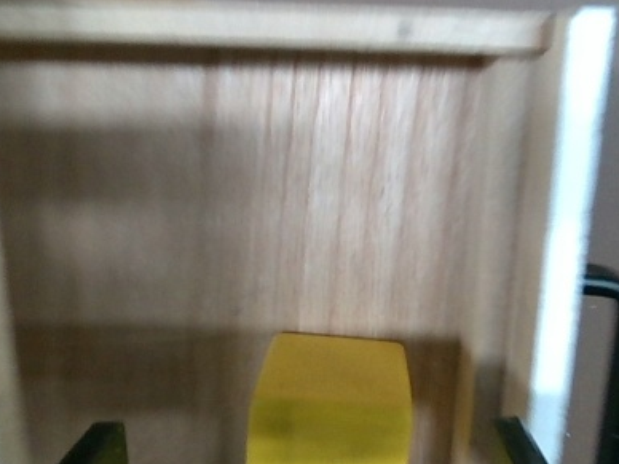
What's the spatial distance between pixel [45, 246] and pixel [118, 235]? Measure in cm. Return JSON. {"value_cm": 2.5}
From where this photo was taken, how far away is pixel [115, 53]? Measure in cm. Return JSON. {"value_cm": 18.5}
Pixel [118, 235] closer than pixel [453, 80]? Return JSON. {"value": false}
Does pixel [278, 372] fall at a range of less than 10 cm from the camera? Return JSON. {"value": false}
From the camera's point of view, how much farther is pixel [45, 246] than pixel [152, 16]? Measure in cm. Return JSON. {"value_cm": 4.9}
How far is pixel [3, 43] to pixel [115, 53]? Measure in cm. Return JSON. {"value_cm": 3.6}
